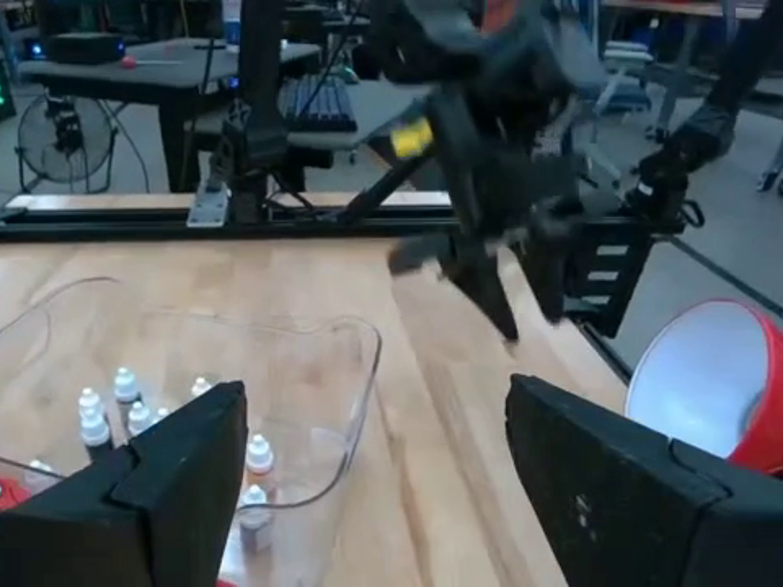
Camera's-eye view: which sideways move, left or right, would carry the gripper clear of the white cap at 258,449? Right
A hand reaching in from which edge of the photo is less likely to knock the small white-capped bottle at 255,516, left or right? Right
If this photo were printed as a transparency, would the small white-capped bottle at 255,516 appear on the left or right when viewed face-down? Right
